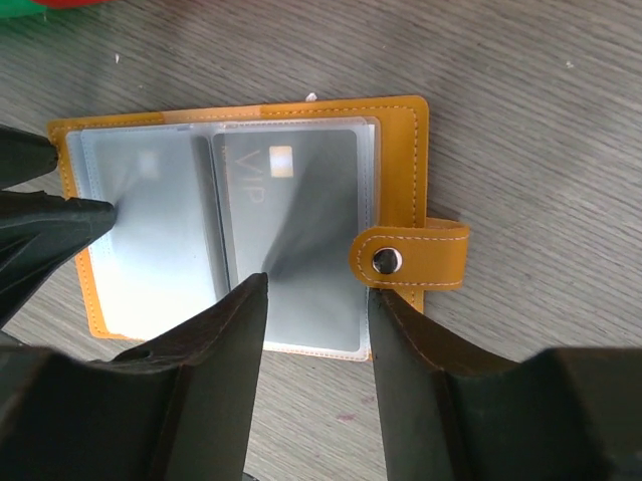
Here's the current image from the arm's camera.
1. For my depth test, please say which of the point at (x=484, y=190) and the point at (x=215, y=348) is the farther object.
It would be the point at (x=484, y=190).
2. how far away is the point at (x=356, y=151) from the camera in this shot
0.133 m, roughly.
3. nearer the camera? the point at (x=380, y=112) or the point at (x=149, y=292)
I'd say the point at (x=380, y=112).
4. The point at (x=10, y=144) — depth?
I'd estimate 0.146 m.
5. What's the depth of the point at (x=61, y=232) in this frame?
0.140 m, roughly.
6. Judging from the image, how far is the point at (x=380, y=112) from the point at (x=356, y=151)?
About 0.015 m apart.
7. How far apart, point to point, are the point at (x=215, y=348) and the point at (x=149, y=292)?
Estimated: 0.108 m.
